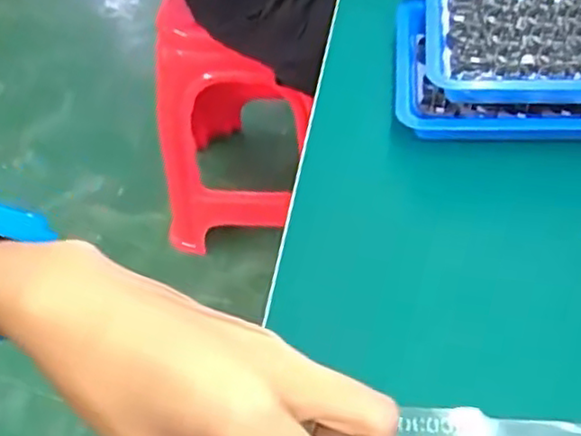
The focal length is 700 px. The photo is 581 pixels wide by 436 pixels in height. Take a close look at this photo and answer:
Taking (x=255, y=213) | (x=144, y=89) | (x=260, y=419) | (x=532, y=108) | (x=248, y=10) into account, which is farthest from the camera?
(x=144, y=89)

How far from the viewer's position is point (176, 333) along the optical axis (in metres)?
0.26

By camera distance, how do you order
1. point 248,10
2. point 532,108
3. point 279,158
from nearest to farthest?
point 532,108, point 248,10, point 279,158

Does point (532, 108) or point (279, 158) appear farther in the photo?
point (279, 158)

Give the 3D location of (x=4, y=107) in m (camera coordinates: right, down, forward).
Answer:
(-0.788, -0.305, 1.922)

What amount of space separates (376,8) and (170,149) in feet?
1.80

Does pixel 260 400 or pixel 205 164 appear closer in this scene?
pixel 260 400

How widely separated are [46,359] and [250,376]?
77 mm

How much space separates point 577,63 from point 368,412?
0.32 m

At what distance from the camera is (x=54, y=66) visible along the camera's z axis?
1.97 meters

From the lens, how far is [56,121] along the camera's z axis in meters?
1.97

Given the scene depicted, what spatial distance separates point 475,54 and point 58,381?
14.42 inches

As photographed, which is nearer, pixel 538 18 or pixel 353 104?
pixel 538 18

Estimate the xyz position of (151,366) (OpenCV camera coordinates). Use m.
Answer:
(-0.049, 0.052, 0.248)

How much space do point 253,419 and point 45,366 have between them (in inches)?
3.21

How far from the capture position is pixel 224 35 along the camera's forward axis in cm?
98.3

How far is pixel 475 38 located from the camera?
50.2 centimetres

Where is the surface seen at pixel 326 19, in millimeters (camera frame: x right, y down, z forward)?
(48, -263, 915)

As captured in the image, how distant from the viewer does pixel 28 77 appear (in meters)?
1.96

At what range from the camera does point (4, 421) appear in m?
1.19

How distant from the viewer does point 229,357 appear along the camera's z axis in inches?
10.16

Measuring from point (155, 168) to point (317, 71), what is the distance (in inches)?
41.87

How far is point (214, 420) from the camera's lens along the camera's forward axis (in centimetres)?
24.3
